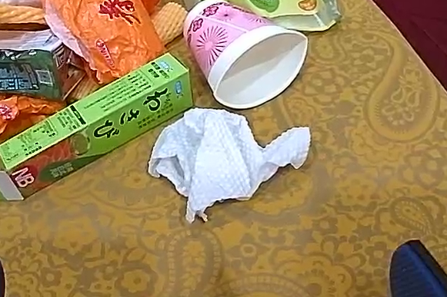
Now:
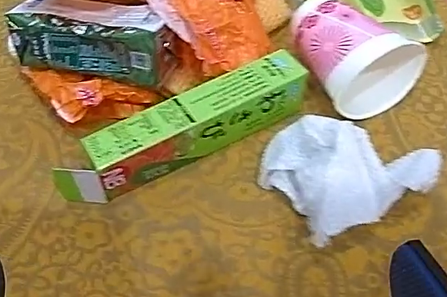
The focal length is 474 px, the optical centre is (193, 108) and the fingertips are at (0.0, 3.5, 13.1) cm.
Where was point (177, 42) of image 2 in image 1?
[76, 58]
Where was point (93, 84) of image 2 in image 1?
[11, 100]
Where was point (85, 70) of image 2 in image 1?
[4, 90]
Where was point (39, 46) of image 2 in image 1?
out of view
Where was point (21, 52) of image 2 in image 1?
out of view
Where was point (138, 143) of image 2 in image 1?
[38, 145]
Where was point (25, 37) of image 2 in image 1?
out of view
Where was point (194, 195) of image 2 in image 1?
[94, 187]
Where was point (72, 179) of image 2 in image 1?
out of view
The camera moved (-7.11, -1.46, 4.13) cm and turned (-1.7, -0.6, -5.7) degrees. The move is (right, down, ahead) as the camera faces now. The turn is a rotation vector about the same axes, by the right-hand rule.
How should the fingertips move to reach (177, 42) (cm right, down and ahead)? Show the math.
Same point in image 1: (76, 58)
Lens distortion: small
Corrected for the turn = (76, 58) rotated by (1.7, 0.6, 5.7) degrees = (87, 33)
Shift in x = 87 - 177 = -90 px
Pixels from centre = 87 - 193 = -106 px
Depth = (focal length * move right - pixels from centre * move ahead) / shift = (474 * (-7.11) - (-106) * 4.13) / (-90) = (-3370.14 - (-437.78)) / (-90) = -2932.36 / (-90) = 32.6 cm
Right of the camera = (x - centre x) * depth / focal length = (177 - 193) * 32.6 / 474 = -1.1 cm
Down from the camera = (y - centre y) * depth / focal length = (42 - 108) * 32.6 / 474 = -4.5 cm
Offset = (right, down, depth) - fingertips = (-1.1, -4.5, 32.6) - (0.0, 3.5, 13.1) = (-1.1, -8.0, 19.5) cm
Would the fingertips close on that exact spot? no
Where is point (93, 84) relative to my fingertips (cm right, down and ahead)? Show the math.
Same point in image 1: (11, 100)
Lens distortion: too large to triangulate
Depth by eye: about 31.3 cm
Right of the camera: about -6.7 cm
Down from the camera: about -1.7 cm
Offset = (right, down, depth) - fingertips = (-6.7, -1.7, 31.3) - (0.0, 3.5, 13.1) = (-6.7, -5.2, 18.2) cm
Would the fingertips close on that exact spot? no
